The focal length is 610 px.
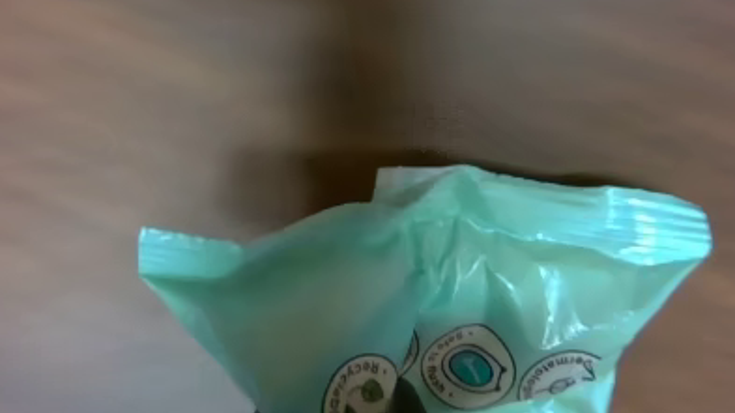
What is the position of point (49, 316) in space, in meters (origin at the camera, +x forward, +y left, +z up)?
(0.111, 0.059, -0.021)

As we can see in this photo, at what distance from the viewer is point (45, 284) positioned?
108mm

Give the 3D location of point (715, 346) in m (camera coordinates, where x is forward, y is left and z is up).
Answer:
(0.119, -0.067, -0.027)

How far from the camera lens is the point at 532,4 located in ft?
0.316

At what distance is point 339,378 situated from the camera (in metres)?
0.077

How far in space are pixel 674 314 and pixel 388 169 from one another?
62 millimetres

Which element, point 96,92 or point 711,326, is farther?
point 711,326

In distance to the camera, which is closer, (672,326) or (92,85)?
(92,85)

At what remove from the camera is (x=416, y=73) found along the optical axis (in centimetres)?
9.9

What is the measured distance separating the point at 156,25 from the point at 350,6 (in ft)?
0.102

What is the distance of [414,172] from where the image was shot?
0.339 feet

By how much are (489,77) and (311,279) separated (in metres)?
0.044

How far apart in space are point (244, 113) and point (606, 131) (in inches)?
2.40

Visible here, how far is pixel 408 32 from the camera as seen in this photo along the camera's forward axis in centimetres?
9.7

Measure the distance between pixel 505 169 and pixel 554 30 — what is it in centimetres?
2.4

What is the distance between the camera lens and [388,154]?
0.338ft

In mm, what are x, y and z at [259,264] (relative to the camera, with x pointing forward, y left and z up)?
(89, 16, -9)

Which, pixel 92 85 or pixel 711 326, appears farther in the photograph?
pixel 711 326

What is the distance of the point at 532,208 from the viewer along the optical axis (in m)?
0.102

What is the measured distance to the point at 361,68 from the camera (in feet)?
0.322
